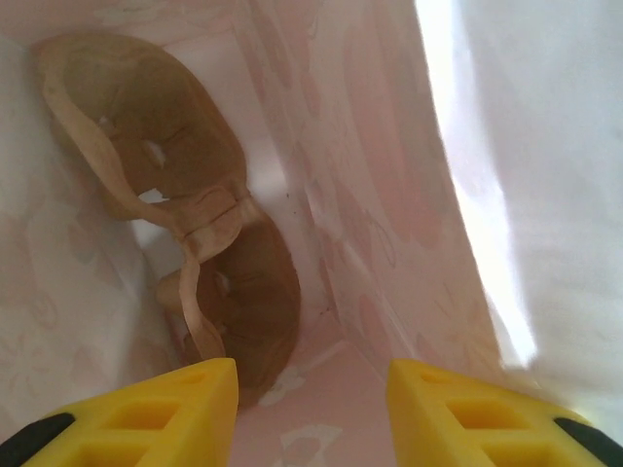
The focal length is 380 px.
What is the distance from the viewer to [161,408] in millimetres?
71

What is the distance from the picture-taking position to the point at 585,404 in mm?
65

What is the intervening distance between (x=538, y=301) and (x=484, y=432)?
0.024m

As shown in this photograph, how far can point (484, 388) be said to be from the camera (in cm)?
7.3

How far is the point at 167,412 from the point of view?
0.071 m

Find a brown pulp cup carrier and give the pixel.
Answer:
[185,224]

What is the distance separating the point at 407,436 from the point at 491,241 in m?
0.043

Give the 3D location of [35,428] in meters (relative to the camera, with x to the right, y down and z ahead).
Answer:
(-0.043, 0.031, 0.060)

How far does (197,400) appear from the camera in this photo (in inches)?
2.73

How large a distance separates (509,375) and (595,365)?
0.045 feet

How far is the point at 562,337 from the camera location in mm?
65

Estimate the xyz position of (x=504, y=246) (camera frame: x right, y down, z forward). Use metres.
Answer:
(0.034, 0.002, 0.065)

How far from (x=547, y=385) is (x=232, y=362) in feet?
0.209

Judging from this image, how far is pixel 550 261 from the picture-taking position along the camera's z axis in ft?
0.209

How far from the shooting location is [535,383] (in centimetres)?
6.9
